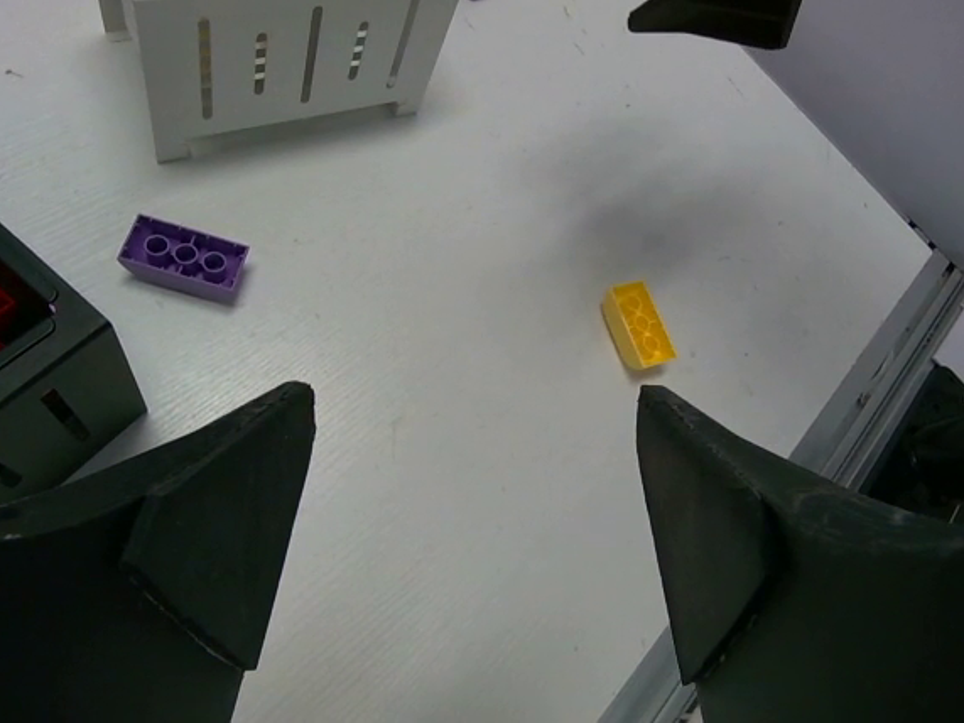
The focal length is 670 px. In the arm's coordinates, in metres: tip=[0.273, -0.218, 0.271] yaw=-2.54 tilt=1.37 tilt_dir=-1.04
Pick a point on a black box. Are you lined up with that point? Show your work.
Black box: at (36, 369)
Spot straight below the gripper: (323, 553)
Offset right in the picture ≈ -0.124 m
Offset up in the picture ≈ 0.039 m
Picture right, in the arm's axes = (cos(yaw), sin(yaw)) = (cos(-2.54), sin(-2.54)) = (-0.824, -0.566)
Picture up, in the arm's axes = (-sin(yaw), cos(yaw)) = (0.566, -0.824)
Move = offset right × picture right + offset up × picture up = -0.124 × (-0.824, -0.566) + 0.039 × (0.566, -0.824) = (0.124, 0.038) m
Goal = tip + move = (0.273, -0.218) + (0.124, 0.038) = (0.397, -0.180) m
Length of the move = √(0.124² + 0.038²) = 0.130 m
Lined up (within 0.02 m)? 0.130 ≥ 0.02, so no
